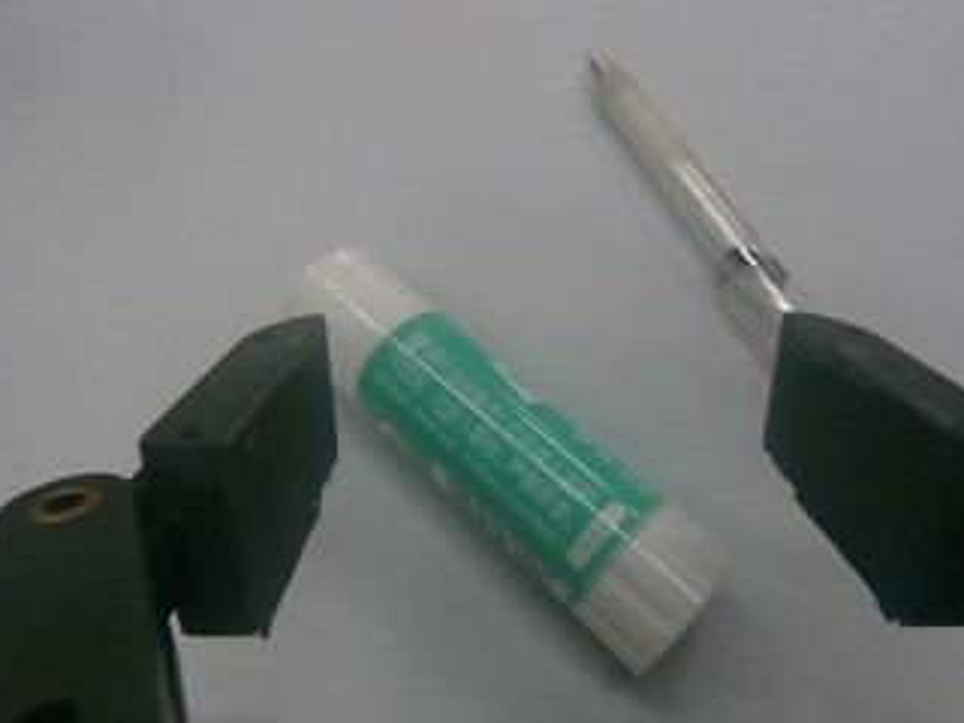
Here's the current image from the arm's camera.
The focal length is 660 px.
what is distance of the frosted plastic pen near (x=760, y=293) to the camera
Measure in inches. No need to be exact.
6 inches.
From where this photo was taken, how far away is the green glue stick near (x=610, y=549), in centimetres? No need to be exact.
10 centimetres.
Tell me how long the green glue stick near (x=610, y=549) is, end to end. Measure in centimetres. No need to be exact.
10 centimetres.
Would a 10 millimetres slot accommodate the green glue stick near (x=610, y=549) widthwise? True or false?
False.
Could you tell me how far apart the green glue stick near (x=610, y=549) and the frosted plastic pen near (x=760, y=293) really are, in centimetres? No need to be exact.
8 centimetres.
